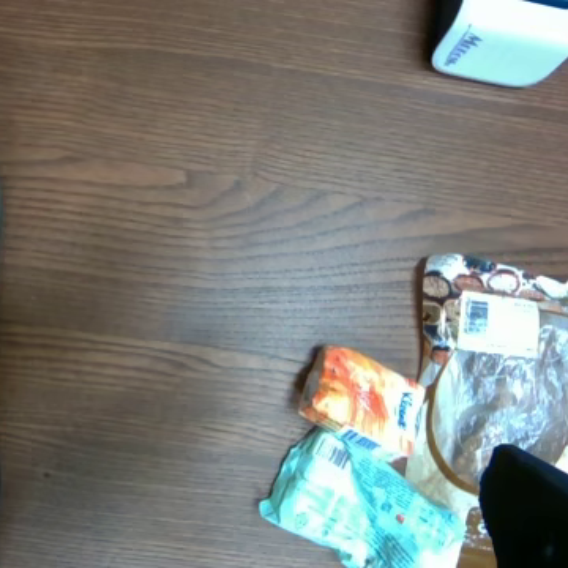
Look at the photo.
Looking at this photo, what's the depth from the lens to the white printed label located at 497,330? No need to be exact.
about 34 centimeters
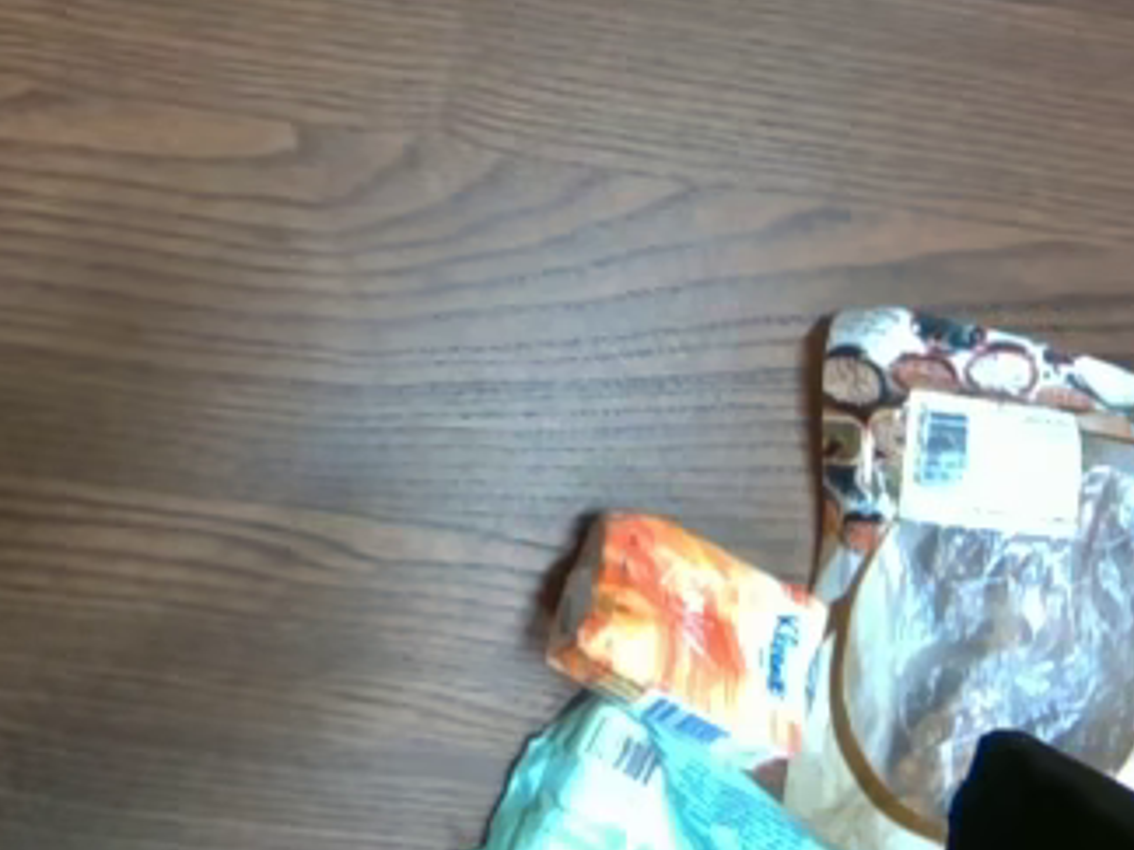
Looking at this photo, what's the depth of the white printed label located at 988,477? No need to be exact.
about 34 centimeters
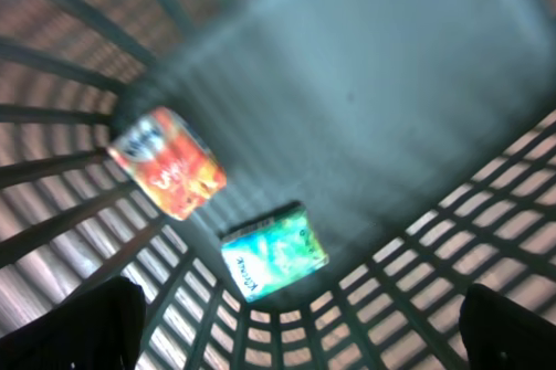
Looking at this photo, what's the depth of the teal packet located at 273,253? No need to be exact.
about 28 centimeters
